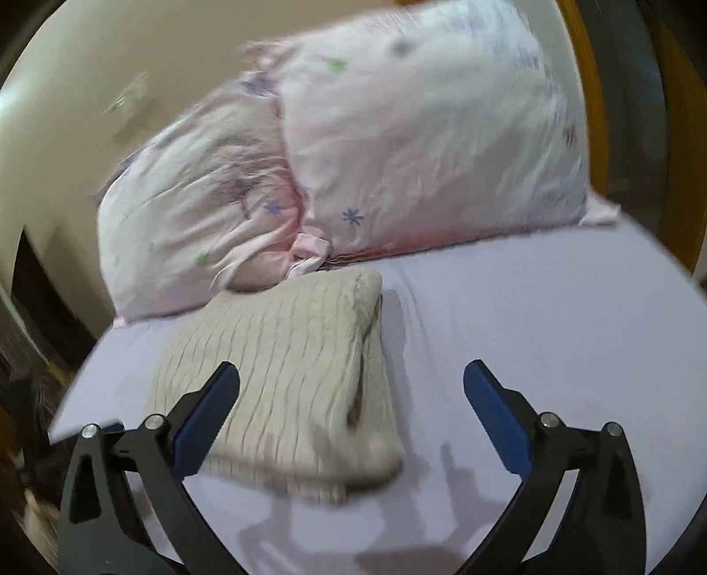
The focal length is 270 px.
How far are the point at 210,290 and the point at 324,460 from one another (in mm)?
361

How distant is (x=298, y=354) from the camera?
208 millimetres

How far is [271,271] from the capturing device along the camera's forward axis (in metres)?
0.391

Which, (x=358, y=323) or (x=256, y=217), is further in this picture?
(x=256, y=217)

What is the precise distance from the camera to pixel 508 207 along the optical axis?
0.972ft

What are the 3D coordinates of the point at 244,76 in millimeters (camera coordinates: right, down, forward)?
(-195, -385, 352)

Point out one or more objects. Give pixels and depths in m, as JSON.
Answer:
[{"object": "sweater", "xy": [291, 367], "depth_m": 0.199}]

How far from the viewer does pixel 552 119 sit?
0.219m

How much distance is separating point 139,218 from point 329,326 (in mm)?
422

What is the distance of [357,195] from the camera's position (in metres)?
0.325

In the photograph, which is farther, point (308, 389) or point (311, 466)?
point (308, 389)

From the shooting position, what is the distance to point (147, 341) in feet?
1.368

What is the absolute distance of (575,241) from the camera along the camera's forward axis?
26.6cm

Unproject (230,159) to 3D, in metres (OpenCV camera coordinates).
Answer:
(-0.181, -0.192, 0.345)

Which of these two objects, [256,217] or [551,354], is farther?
[256,217]

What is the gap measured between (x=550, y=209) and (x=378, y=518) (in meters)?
0.391

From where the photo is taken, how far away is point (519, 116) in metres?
0.230

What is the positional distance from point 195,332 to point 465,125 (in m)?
0.380
